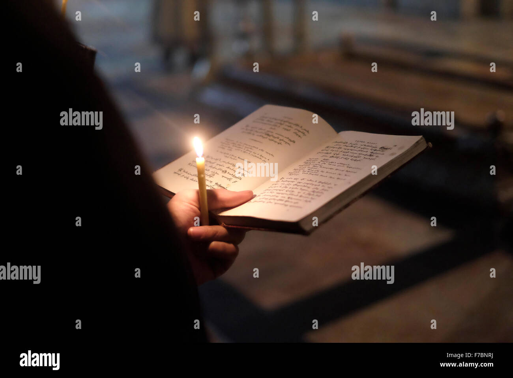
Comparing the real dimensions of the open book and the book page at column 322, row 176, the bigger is the open book.
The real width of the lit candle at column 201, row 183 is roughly 0.3 inches.
